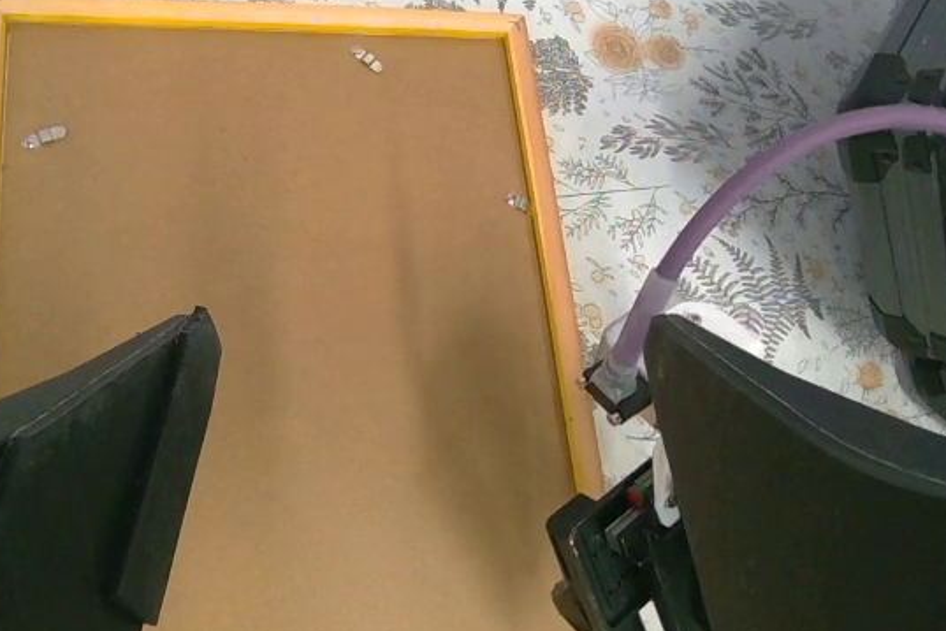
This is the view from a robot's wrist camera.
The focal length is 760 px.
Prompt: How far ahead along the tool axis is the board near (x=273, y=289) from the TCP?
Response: 6.6 in

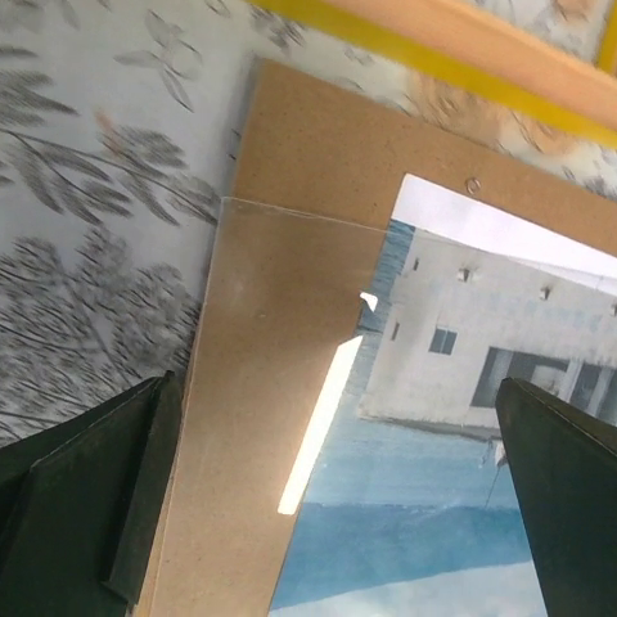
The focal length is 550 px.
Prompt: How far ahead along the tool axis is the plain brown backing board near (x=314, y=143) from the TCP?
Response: 2.1 in

